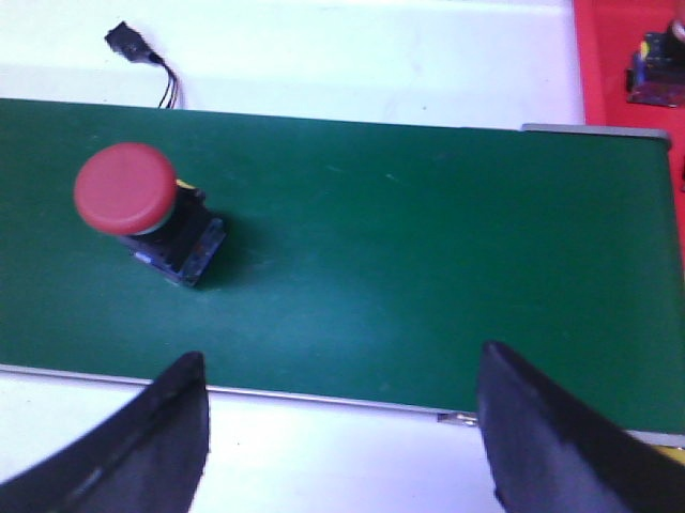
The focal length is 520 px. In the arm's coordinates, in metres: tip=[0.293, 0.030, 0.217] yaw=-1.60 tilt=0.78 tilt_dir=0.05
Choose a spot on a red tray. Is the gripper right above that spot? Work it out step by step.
Red tray: at (612, 27)
Going straight down, the gripper lands at: (377, 441)
Offset right in the image: about 0.186 m
Offset up in the image: about 0.278 m
Image right, in the arm's axes = (cos(yaw), sin(yaw)) = (cos(-1.60), sin(-1.60)) = (-0.029, -1.000)
Image up, in the arm's axes = (-sin(yaw), cos(yaw)) = (1.000, -0.029)
Move = offset right * image right + offset up * image up = 0.186 * (-0.029, -1.000) + 0.278 * (1.000, -0.029) = (0.273, -0.194) m
Target = tip + move = (0.293, 0.030) + (0.273, -0.194) = (0.566, -0.164) m
Length of the move = sqrt(0.273^2 + (-0.194)^2) = 0.335 m
Lined up (within 0.02 m)? 0.335 >= 0.02, so no
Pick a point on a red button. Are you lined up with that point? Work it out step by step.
Red button: at (124, 189)
Going straight down, the gripper lands at: (377, 441)
Offset right in the image: about -0.082 m
Offset up in the image: about 0.079 m
Image right, in the arm's axes = (cos(yaw), sin(yaw)) = (cos(-1.60), sin(-1.60)) = (-0.029, -1.000)
Image up, in the arm's axes = (-sin(yaw), cos(yaw)) = (1.000, -0.029)
Move = offset right * image right + offset up * image up = -0.082 * (-0.029, -1.000) + 0.079 * (1.000, -0.029) = (0.081, 0.080) m
Target = tip + move = (0.293, 0.030) + (0.081, 0.080) = (0.374, 0.110) m
Length of the move = sqrt(0.081^2 + 0.080^2) = 0.114 m
Lined up (within 0.02 m)? 0.114 >= 0.02, so no
